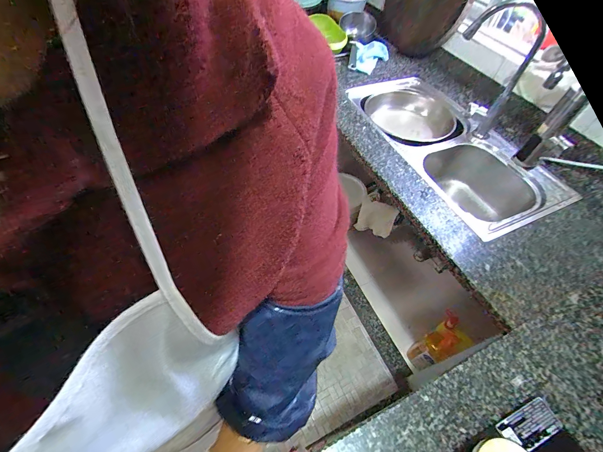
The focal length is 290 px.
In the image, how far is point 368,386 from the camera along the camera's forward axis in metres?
1.10

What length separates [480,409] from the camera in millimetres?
449

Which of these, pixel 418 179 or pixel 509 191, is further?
pixel 509 191

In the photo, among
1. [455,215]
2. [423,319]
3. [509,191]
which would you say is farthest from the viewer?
[423,319]

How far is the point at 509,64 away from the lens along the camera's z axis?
0.85 m

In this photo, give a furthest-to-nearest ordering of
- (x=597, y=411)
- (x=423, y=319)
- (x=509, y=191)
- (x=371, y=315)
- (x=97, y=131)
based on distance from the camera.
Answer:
1. (x=371, y=315)
2. (x=423, y=319)
3. (x=509, y=191)
4. (x=597, y=411)
5. (x=97, y=131)

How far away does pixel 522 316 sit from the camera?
21.17 inches

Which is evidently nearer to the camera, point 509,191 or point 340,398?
point 509,191

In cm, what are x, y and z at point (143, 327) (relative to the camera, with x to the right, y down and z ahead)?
(-8.1, 5.2, 14.8)

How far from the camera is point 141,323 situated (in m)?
0.15

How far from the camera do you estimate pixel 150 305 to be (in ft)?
0.47

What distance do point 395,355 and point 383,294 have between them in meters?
0.23

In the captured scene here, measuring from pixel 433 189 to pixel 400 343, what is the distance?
659 mm

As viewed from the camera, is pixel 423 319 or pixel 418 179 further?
pixel 423 319

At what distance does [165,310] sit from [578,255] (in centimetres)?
74.8

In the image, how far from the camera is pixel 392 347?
111.6 centimetres

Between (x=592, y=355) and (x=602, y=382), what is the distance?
4.3cm

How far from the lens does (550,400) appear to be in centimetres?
45.1

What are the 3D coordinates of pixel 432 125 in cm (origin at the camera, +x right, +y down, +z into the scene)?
(45.8, -35.2, 99.8)

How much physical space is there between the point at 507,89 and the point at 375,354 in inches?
39.41

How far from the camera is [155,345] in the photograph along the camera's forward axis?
15.8 cm

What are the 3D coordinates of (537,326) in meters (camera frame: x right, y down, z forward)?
(0.437, 0.186, 0.528)

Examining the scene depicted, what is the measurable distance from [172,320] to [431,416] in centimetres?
46.6
